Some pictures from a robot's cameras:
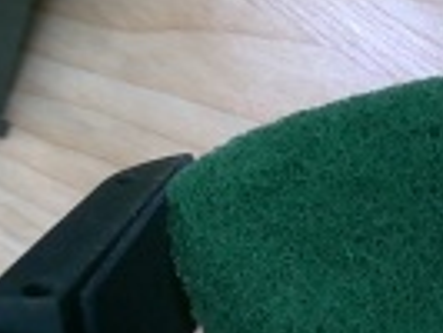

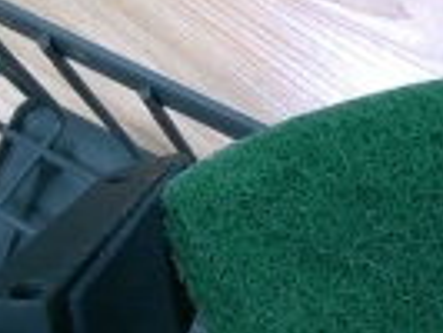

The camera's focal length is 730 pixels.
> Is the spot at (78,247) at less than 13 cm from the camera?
yes
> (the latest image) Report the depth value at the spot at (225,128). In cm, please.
14.7
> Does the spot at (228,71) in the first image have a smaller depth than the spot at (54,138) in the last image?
yes
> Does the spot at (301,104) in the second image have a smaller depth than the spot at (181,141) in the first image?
no
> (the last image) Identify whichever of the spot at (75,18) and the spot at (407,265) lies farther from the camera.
spot at (75,18)
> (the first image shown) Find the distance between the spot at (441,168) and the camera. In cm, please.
7.7
